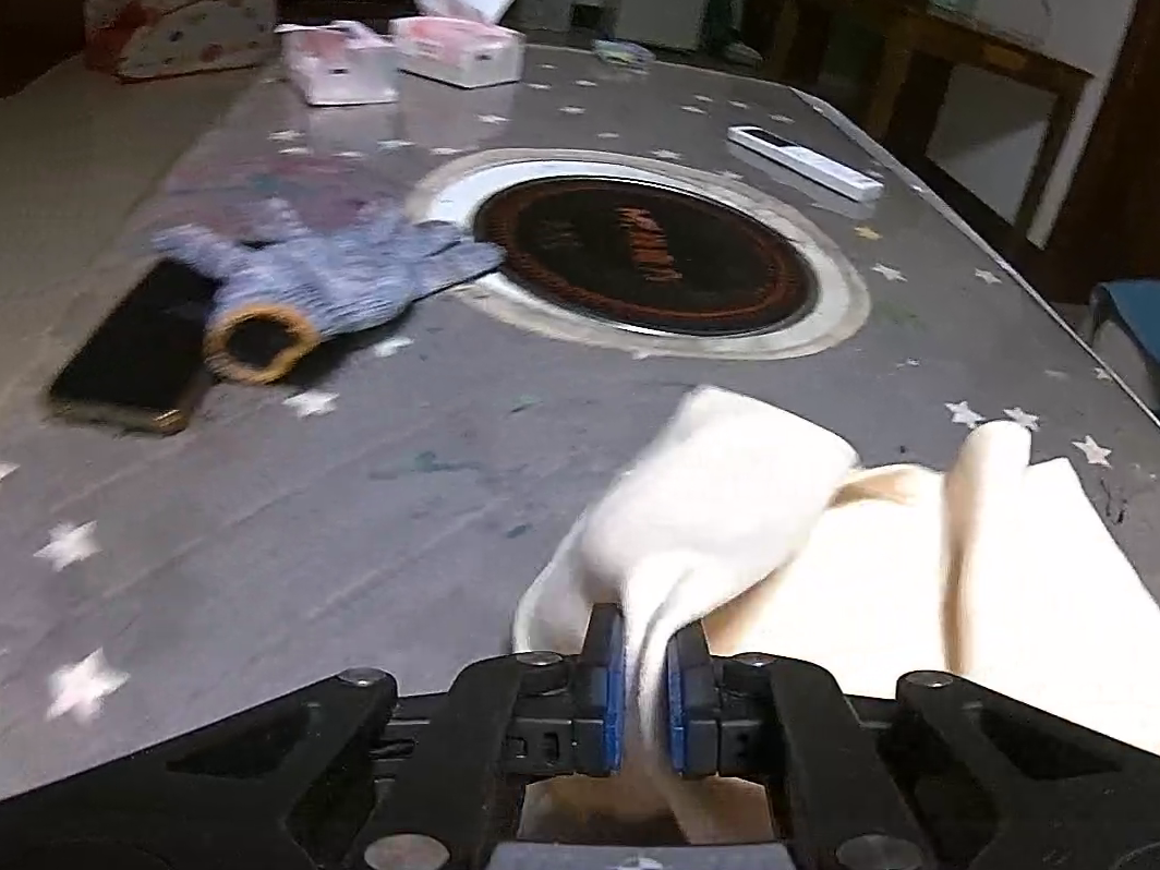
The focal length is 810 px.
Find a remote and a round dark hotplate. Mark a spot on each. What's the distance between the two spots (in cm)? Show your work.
Remote: pixel (830, 173), depth: about 70.9 cm
Round dark hotplate: pixel (629, 252), depth: about 52.5 cm
Difference in the image plane: about 21.6 cm
Depth difference = 70.9 - 52.5 = 18.4 cm
Distance = sqrt(difference in the image plane^2 + depth difference^2) = sqrt(21.6^2 + 18.4^2) = 28.4 cm
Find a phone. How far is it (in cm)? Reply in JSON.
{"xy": [139, 375], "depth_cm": 31.2}
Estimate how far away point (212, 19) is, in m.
2.663
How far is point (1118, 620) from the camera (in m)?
0.306
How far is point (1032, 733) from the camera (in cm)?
7.8
